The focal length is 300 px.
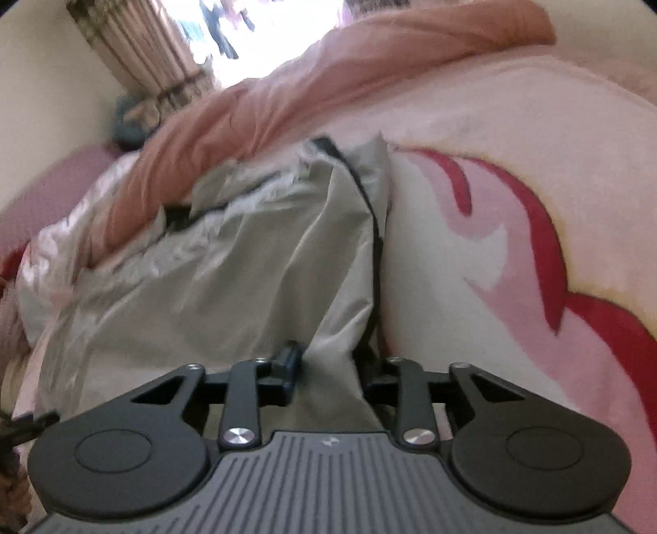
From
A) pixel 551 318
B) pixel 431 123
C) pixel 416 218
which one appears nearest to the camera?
pixel 551 318

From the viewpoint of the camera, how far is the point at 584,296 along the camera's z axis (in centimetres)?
12.1

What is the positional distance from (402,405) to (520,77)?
0.50m

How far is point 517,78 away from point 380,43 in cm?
35.9

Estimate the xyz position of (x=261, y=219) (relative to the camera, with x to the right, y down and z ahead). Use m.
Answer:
(-0.057, -0.044, 0.235)

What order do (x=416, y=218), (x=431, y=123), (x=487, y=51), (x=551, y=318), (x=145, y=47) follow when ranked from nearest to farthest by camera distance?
(x=551, y=318) < (x=416, y=218) < (x=431, y=123) < (x=487, y=51) < (x=145, y=47)

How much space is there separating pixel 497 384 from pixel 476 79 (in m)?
0.49

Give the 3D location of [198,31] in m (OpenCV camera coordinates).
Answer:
(-1.281, -2.333, 1.993)

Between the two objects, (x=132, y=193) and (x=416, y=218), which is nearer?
(x=416, y=218)

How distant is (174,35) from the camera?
163.5cm

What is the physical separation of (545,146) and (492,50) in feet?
1.69

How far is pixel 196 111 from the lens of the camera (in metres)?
0.61

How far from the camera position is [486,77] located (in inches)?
14.56

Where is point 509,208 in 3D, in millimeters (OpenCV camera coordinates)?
(123, -46, 182)

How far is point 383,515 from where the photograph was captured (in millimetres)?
36

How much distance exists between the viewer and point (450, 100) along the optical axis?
352mm

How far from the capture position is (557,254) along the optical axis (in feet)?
0.47

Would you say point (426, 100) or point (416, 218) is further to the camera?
point (426, 100)

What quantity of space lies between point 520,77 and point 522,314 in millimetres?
412

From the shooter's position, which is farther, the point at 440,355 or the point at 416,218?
the point at 416,218

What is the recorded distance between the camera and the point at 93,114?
5.533 feet

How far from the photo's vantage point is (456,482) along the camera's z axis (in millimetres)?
42

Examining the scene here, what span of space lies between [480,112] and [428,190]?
173 mm
